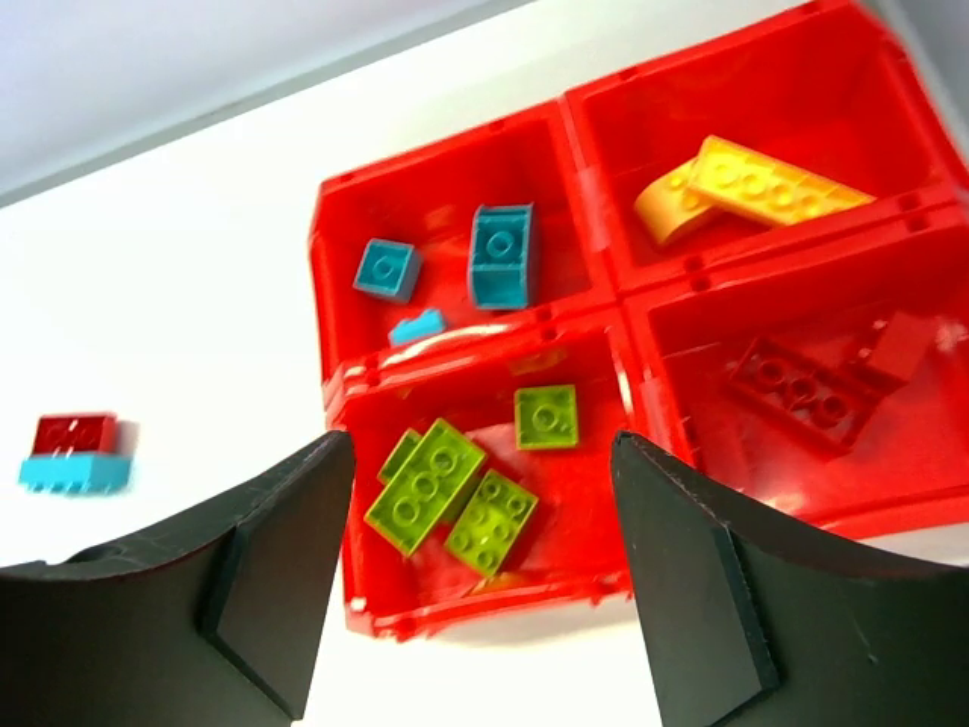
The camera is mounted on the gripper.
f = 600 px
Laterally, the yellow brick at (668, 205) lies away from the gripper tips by 4.1 inches right.
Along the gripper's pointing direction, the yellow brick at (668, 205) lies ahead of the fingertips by 8.0 inches.
